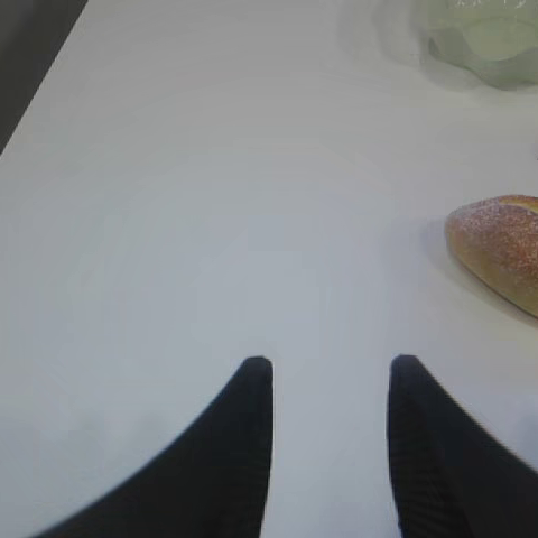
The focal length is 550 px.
Give me the side offset to the bread, measured from the fingertips.
Answer: 5.1 in to the right
Is the bread beyond where the jaws end up after a 10 in advance along their pointing direction? True or false?
Answer: False
